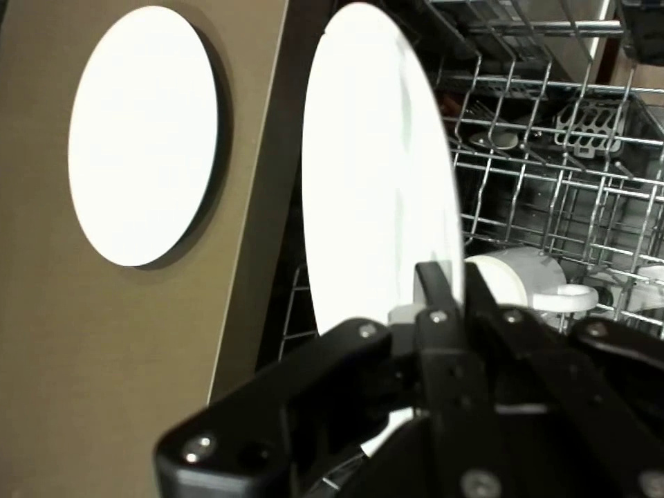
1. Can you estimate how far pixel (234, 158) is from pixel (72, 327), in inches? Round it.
Around 10 inches.
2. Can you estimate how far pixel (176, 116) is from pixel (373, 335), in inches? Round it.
Around 12 inches.
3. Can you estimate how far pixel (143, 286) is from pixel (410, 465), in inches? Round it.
Around 15 inches.
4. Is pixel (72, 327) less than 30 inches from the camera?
Yes
